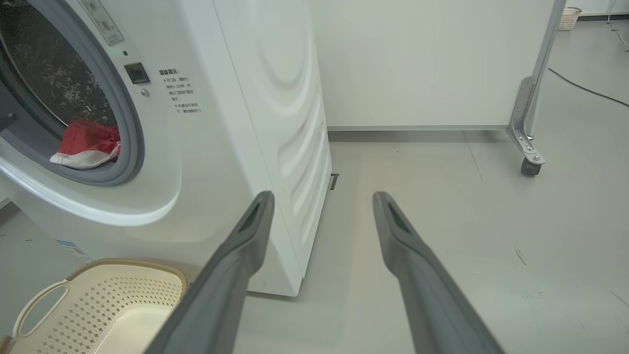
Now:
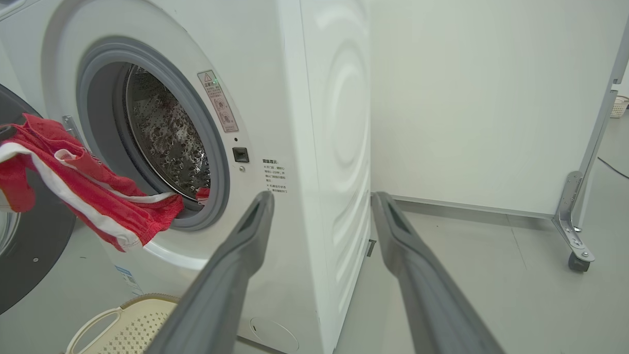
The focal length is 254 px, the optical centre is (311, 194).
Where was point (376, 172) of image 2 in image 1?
[331, 102]
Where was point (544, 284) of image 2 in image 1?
[499, 192]
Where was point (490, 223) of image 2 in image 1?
[448, 142]
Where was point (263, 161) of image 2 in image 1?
[160, 72]
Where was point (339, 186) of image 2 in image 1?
[280, 110]
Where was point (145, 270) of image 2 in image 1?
[87, 238]
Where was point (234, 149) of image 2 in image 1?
[127, 67]
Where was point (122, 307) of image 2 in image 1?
[68, 279]
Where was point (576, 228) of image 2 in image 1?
[528, 136]
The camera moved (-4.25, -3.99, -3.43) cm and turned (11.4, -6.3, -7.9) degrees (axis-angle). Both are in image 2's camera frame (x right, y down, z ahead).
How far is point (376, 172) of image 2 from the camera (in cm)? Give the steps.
Same point in image 1: (331, 102)
Lens distortion: small
Without the rotation = (331, 102) rotated by (-11.4, 6.3, 7.9) degrees = (367, 160)
Disparity in y = 160 - 172 = -12 px
Pixels from centre = 160 - 194 = -34 px
Depth = (focal length × move down - pixels from centre × move ahead) / disparity = (254 × (-3.99) - (-34) × (-3.43)) / (-12) = (-1013.46 - 116.62) / (-12) = -1130.08 / (-12) = 94.2 cm
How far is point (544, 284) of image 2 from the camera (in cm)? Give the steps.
Same point in image 1: (499, 192)
Lens distortion: too large to triangulate
Depth by eye ≈ 63.0 cm
